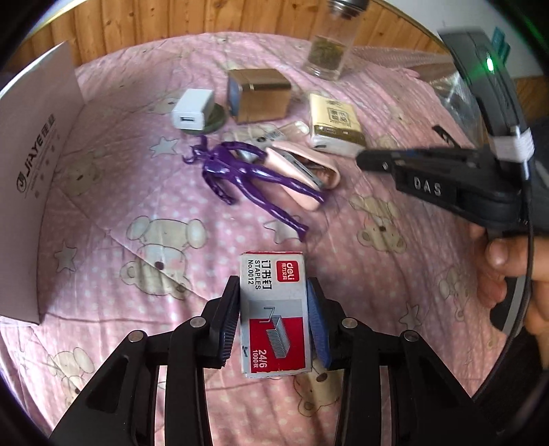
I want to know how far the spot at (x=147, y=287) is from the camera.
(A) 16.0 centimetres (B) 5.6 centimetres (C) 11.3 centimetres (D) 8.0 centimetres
C
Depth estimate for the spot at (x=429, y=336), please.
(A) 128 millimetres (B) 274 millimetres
A
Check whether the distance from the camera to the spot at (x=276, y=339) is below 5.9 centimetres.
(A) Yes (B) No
B
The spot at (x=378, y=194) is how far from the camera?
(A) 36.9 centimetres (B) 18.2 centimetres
B
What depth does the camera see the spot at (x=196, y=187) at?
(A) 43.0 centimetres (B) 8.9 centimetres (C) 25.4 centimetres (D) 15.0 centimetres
D
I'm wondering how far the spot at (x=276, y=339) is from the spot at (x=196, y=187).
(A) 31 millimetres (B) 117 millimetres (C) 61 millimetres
B
